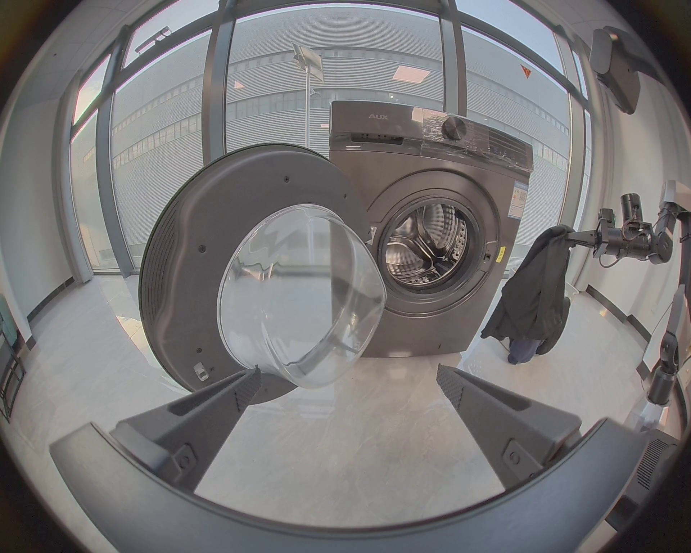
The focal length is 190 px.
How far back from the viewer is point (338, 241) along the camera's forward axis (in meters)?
0.302

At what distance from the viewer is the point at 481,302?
58.8 cm

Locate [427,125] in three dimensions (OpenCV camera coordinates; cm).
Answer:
(19.1, -35.3, 34.1)

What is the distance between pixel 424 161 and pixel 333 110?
9.60 inches

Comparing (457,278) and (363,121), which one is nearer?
(363,121)

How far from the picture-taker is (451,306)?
1.966 feet

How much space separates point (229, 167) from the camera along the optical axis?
0.160 m

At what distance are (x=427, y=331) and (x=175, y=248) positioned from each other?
73.5 centimetres

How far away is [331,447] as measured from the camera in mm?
435

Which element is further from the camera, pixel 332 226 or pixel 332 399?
pixel 332 399

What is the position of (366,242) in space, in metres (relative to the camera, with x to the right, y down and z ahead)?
(0.054, -0.088, 0.478)

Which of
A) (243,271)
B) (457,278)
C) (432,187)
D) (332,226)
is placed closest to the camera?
(243,271)

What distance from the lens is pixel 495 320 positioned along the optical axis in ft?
1.335

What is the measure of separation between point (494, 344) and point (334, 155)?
42.40 inches

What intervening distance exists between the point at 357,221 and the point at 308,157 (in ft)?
0.582

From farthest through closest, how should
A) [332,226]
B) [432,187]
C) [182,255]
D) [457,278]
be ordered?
[457,278]
[432,187]
[332,226]
[182,255]

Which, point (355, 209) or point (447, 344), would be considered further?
point (447, 344)

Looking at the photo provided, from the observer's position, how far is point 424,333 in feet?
2.161

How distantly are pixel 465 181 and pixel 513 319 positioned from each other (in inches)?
14.67

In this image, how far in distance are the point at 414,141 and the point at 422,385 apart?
0.785m

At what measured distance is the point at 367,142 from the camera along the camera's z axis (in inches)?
14.67

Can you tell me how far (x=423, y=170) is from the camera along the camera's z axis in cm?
40.2

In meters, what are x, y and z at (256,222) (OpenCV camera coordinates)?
(-0.105, -0.063, 0.202)
